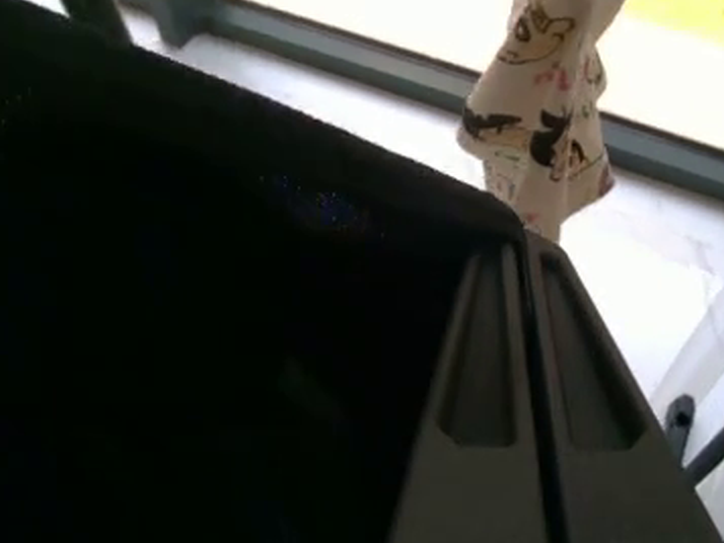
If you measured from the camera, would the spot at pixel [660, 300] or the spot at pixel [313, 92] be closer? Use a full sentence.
In this photo, of the spot at pixel [660, 300] and the spot at pixel [313, 92], the one closer to the camera is the spot at pixel [660, 300].
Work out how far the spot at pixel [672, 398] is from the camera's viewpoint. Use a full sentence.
The range from the camera to the spot at pixel [672, 398] is 1045mm.
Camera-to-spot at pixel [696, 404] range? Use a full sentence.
The range from the camera to the spot at pixel [696, 404] is 1034mm.
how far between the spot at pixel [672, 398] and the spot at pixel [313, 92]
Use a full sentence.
The actual distance between the spot at pixel [672, 398] and the spot at pixel [313, 92] is close to 978mm.
